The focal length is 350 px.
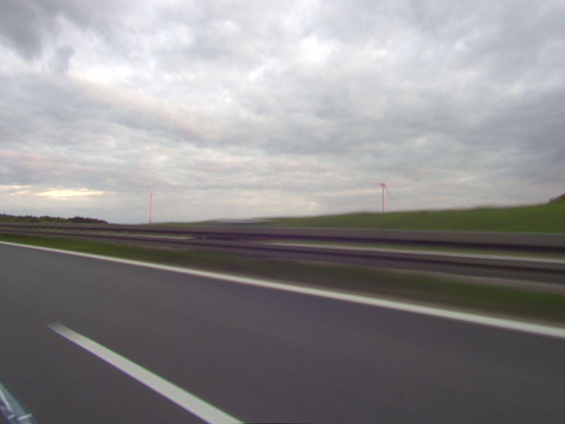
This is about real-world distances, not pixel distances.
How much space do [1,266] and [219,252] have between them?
7.04m

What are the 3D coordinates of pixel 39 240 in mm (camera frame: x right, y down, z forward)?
(-14433, 1620, 20665)

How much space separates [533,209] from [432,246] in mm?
18583

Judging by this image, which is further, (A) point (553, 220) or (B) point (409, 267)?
(A) point (553, 220)

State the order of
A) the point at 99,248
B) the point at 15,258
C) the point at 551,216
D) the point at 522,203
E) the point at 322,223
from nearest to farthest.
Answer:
the point at 15,258 → the point at 99,248 → the point at 551,216 → the point at 522,203 → the point at 322,223

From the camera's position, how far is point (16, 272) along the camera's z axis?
9421 mm

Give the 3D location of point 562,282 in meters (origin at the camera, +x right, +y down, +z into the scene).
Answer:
(3.98, 0.97, 5.08)

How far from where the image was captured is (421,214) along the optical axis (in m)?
26.1

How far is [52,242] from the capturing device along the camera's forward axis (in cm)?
1858

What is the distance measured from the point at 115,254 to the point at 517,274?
41.2ft

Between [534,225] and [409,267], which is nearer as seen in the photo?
[409,267]

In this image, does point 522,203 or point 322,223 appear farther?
point 322,223

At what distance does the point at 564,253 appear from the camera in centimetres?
654

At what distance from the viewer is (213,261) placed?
1114 centimetres

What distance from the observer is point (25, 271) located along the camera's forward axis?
31.9 ft

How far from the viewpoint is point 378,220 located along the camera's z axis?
2751 cm

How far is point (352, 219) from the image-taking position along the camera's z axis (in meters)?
28.5

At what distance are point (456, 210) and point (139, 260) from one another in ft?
72.7

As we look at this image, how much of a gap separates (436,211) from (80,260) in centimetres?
2390

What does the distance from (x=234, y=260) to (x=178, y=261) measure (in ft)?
5.83

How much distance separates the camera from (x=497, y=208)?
959 inches

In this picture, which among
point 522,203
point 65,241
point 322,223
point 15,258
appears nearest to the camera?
point 15,258

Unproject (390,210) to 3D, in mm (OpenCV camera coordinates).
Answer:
(9304, -123, 30676)
